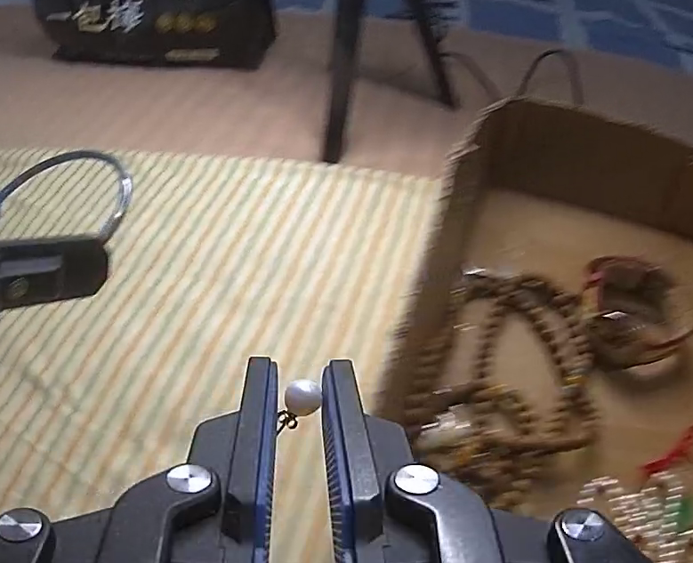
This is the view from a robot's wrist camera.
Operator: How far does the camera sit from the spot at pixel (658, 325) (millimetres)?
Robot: 257 mm
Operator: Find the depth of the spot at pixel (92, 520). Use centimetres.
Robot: 7.3 cm
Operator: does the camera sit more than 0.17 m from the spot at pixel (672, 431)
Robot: yes
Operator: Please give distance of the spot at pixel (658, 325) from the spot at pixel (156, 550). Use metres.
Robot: 0.272 m
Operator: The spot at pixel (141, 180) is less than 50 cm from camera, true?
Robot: yes
